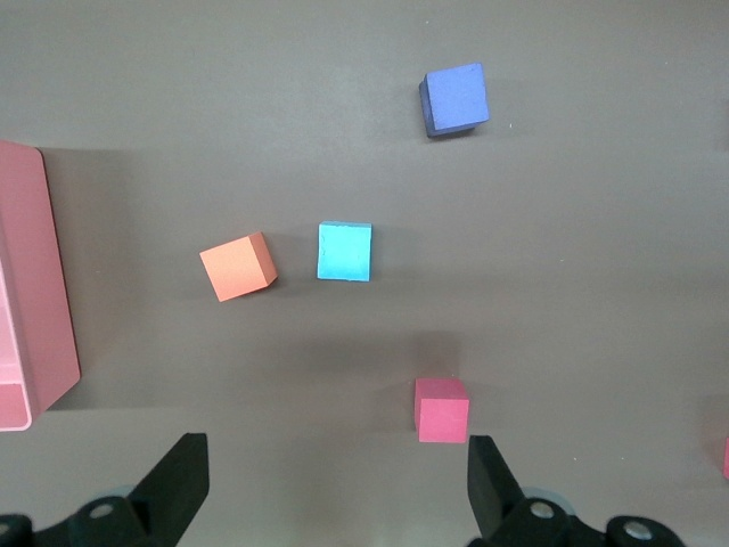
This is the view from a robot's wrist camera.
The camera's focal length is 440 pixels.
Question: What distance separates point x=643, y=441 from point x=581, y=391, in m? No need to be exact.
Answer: approx. 0.12 m

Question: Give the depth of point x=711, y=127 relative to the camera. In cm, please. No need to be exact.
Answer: approx. 52 cm

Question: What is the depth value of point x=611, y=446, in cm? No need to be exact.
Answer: approx. 61 cm

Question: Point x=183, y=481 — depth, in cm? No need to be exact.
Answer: approx. 13 cm

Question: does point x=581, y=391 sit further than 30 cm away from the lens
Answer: yes

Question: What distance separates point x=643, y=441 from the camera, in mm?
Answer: approx. 612 mm

